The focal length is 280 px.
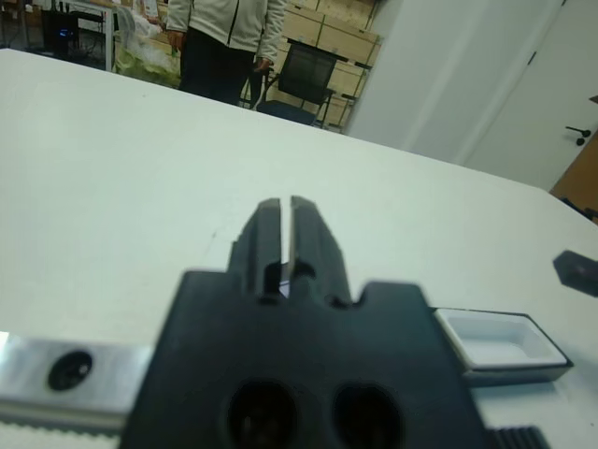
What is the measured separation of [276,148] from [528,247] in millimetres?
447

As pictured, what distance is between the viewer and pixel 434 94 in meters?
2.479

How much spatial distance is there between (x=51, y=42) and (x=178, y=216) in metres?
3.276

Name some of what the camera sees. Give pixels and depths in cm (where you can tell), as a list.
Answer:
- person (223,29)
- dark chair (299,79): 239.9 cm

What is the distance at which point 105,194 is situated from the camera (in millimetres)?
261

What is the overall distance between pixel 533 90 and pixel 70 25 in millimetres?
3919

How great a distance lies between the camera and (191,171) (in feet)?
1.148

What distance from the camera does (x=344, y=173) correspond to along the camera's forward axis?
1.651ft

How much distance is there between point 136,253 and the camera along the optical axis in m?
0.205

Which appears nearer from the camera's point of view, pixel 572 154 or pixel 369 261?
pixel 369 261

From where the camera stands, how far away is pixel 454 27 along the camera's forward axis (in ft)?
7.313

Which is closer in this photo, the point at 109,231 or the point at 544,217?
the point at 109,231

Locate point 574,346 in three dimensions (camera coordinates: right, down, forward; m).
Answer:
(0.264, 0.109, 0.239)

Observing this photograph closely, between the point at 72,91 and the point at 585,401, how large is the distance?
0.813m

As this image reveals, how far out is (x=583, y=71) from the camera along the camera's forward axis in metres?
1.754

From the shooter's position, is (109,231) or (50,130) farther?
(50,130)

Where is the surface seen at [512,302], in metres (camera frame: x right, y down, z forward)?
(0.231, 0.077, 0.275)

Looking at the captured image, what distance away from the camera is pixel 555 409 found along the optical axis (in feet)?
0.577
